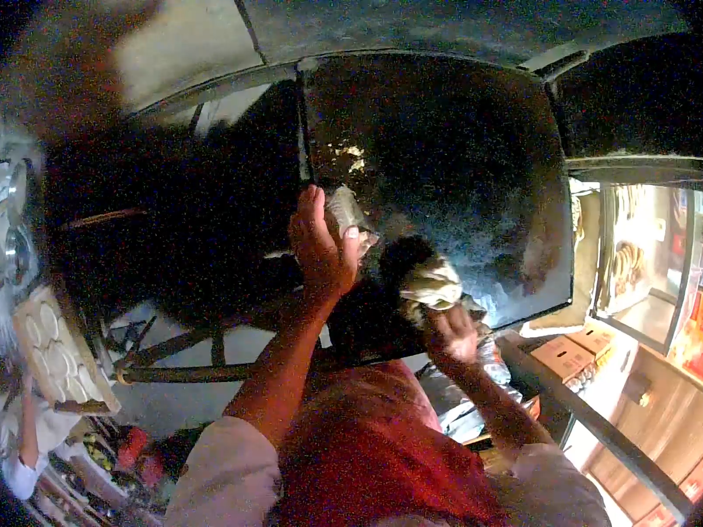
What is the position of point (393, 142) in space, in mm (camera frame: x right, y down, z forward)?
(74, -215, 442)

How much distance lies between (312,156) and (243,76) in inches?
9.88

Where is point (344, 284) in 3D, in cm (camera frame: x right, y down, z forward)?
(-1.0, 3.0, 39.3)

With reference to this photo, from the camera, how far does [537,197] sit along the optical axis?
48.1 centimetres

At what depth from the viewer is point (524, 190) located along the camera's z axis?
0.478m

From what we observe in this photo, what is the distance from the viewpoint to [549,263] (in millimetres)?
508

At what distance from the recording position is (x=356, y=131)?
436 mm

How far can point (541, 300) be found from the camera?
520mm

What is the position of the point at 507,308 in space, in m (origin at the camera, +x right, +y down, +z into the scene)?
(0.340, 0.097, 0.514)

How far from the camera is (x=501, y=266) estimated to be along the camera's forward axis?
1.627 feet

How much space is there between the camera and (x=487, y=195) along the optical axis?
47.4 cm

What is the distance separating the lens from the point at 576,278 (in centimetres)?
77.2

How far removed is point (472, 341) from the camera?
42.4 centimetres
